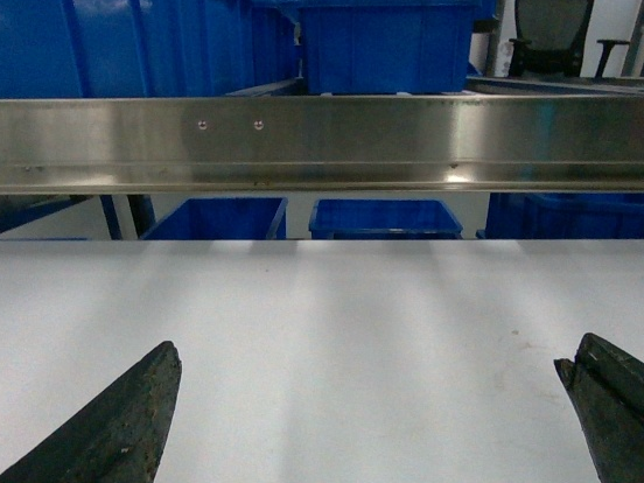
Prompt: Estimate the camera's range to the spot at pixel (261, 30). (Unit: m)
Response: The distance from the camera to the spot at pixel (261, 30) is 0.893 metres.

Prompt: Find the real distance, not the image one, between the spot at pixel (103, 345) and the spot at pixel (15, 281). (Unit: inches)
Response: As the crow flies, the spot at pixel (103, 345) to the spot at pixel (15, 281) is 6.7 inches.

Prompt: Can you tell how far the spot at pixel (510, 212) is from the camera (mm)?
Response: The estimated depth of the spot at pixel (510, 212) from the camera is 999 millimetres.

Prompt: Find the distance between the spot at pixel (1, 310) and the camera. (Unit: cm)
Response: The camera sees the spot at pixel (1, 310) at a depth of 47.6 centimetres.

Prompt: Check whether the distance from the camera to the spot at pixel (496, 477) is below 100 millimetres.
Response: No.

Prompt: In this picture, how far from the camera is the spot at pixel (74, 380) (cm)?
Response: Measured from the camera, the spot at pixel (74, 380) is 38.9 centimetres away.

